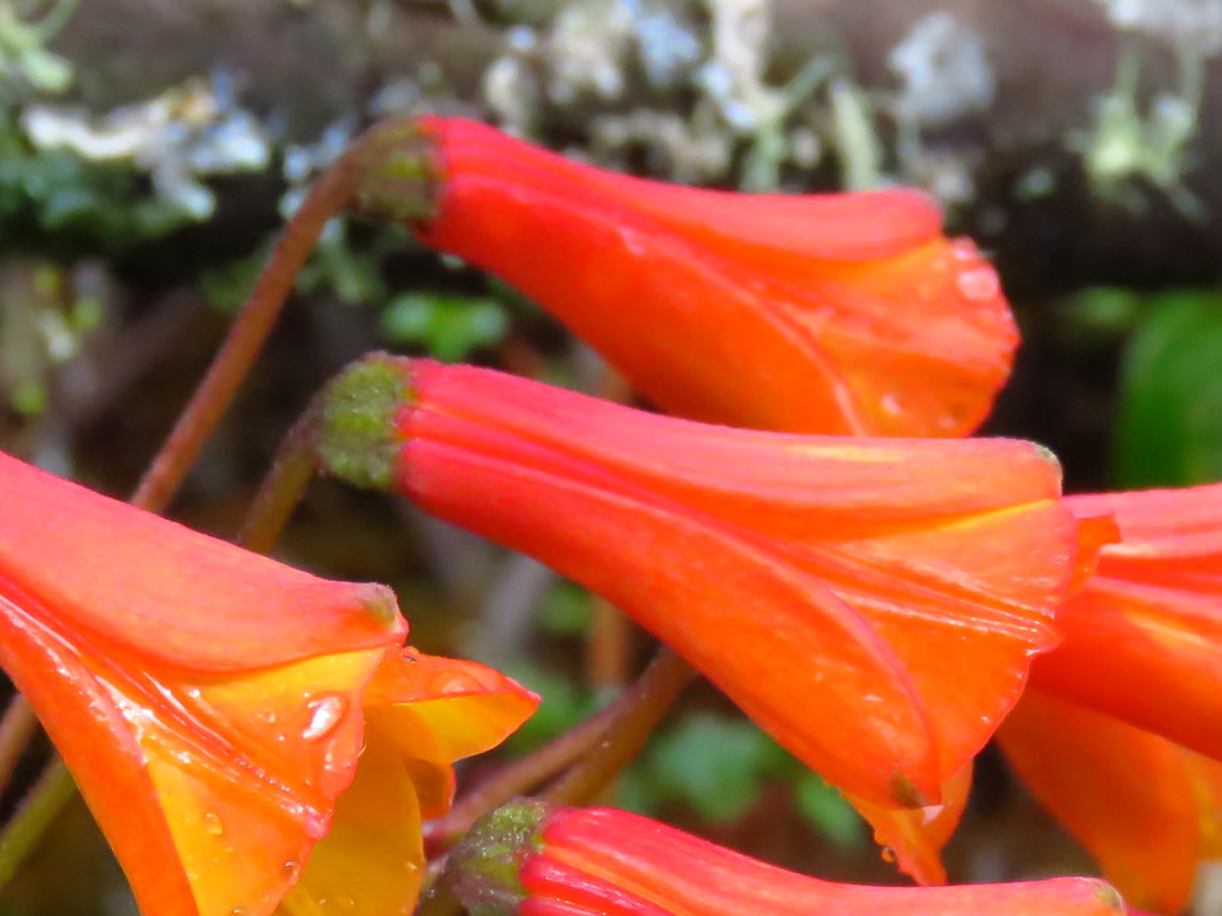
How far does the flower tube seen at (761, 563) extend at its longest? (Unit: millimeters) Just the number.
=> 34
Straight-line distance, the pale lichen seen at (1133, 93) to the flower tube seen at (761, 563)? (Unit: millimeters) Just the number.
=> 89
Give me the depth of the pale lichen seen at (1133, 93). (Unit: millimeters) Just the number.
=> 210
